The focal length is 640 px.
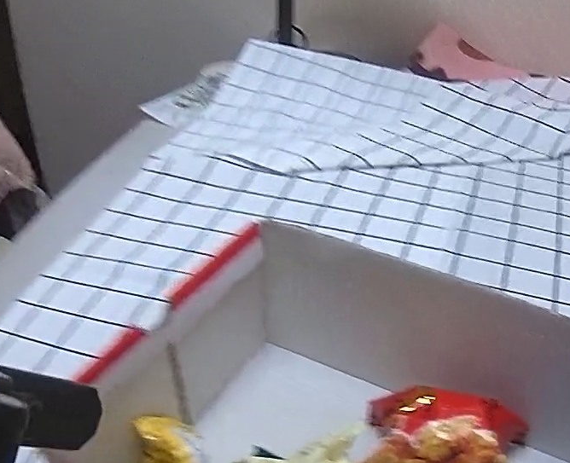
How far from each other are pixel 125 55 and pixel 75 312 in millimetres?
792

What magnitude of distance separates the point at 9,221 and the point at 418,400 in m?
1.025

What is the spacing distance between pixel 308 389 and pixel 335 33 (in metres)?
0.778

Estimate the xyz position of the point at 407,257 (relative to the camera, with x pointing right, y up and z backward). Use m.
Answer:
(0.112, -0.022, -0.580)

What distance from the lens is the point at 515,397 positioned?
1.238 feet

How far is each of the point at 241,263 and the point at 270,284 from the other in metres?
0.043

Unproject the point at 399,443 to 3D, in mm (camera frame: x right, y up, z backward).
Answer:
(63, -116, -332)

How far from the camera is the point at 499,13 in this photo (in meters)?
0.963

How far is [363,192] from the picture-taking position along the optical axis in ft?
2.216

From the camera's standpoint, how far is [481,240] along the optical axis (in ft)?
1.971

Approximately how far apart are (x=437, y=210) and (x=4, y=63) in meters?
2.679

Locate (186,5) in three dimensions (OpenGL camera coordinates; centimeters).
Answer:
(-18.0, 41.6, -110.3)

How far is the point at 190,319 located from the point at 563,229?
1.368ft

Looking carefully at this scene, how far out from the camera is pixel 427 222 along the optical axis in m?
0.627

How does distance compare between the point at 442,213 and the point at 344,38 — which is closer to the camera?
the point at 442,213

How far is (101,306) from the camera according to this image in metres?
0.535

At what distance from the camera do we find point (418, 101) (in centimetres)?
85.4

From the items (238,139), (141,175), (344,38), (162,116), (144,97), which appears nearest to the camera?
(141,175)

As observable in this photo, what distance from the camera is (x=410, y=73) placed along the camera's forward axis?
88.6 centimetres

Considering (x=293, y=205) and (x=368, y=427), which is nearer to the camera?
(x=368, y=427)

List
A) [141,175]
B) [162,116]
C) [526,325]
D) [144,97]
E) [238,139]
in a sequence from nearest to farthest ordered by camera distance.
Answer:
[526,325] < [141,175] < [238,139] < [162,116] < [144,97]

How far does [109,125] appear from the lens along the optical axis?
1.286m

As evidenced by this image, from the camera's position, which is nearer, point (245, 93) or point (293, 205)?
point (293, 205)
